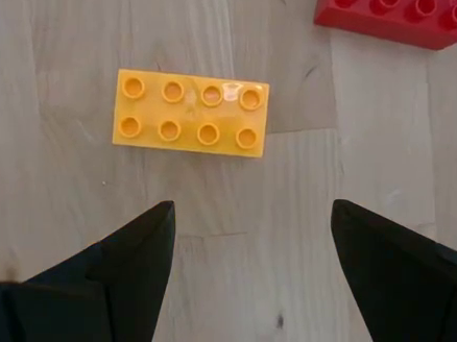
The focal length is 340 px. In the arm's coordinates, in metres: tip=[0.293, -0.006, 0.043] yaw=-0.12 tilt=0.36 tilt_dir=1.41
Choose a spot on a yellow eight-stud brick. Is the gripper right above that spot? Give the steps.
Yellow eight-stud brick: at (192, 112)
Spot straight below the gripper: (238, 195)
Error right in the image ≈ -0.022 m
Error up in the image ≈ 0.037 m
Image right, in the arm's axes = (cos(yaw), sin(yaw)) = (cos(-0.12), sin(-0.12)) = (0.993, -0.120)
Image up, in the arm's axes = (-sin(yaw), cos(yaw)) = (0.120, 0.993)
Move = error right × image right + error up × image up = -0.022 × (0.993, -0.120) + 0.037 × (0.120, 0.993) = (-0.017, 0.039) m
Target = tip + move = (0.293, -0.006) + (-0.017, 0.039) = (0.276, 0.033) m
Distance to move = √((-0.017)² + 0.039²) = 0.043 m
Lined up (within 0.02 m)? 0.043 ≥ 0.02, so no
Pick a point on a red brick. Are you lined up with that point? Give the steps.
Red brick: at (402, 4)
Spot straight below the gripper: (238, 195)
Error right in the image ≈ 0.068 m
Error up in the image ≈ 0.084 m
Image right, in the arm's axes = (cos(yaw), sin(yaw)) = (cos(-0.12), sin(-0.12)) = (0.993, -0.120)
Image up, in the arm's axes = (-sin(yaw), cos(yaw)) = (0.120, 0.993)
Move = error right × image right + error up × image up = 0.068 × (0.993, -0.120) + 0.084 × (0.120, 0.993) = (0.078, 0.075) m
Target = tip + move = (0.293, -0.006) + (0.078, 0.075) = (0.371, 0.069) m
Distance to move = √(0.078² + 0.075²) = 0.108 m
Lined up (within 0.02 m)? 0.108 ≥ 0.02, so no
